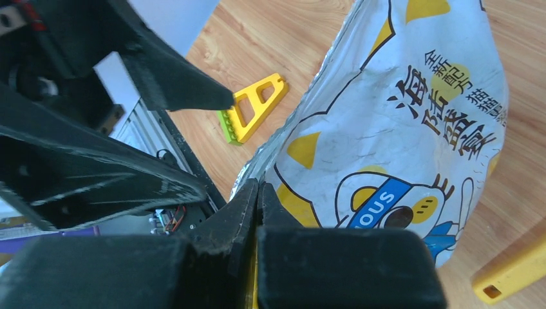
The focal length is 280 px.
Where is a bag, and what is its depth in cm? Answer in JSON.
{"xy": [378, 159], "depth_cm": 16.2}
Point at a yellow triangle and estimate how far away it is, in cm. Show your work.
Position in the image: (302, 147)
Endpoints: (289, 144), (315, 150)
Apparent size = sqrt((315 - 289)^2 + (150 - 144)^2) = 27 px
True size ≈ 1.5 cm
Distance from the camera = focal length * true size / apparent size = 280 * 1.5 / 27 = 15.6 cm
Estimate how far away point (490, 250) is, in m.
0.290
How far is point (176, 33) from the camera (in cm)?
66.0
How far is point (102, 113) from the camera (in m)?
0.202
